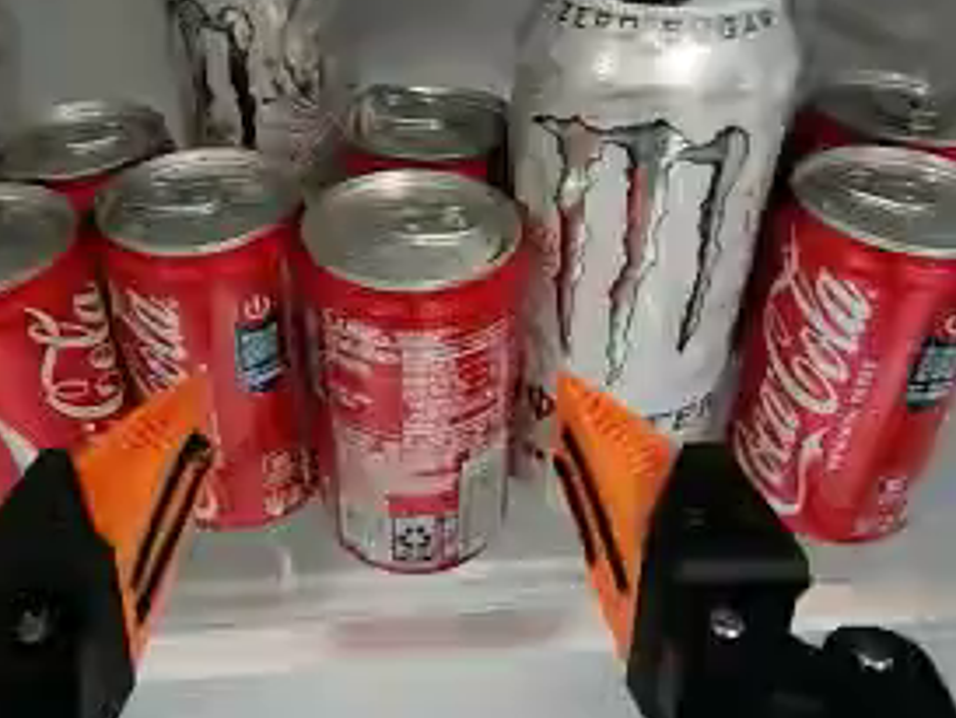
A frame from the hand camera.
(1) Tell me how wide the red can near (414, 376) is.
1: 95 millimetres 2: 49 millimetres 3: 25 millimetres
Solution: 2
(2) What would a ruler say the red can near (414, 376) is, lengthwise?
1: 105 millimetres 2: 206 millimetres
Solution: 1
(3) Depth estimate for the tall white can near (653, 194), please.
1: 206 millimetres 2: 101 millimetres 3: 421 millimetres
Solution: 1
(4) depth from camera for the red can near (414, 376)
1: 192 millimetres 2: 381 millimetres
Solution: 1
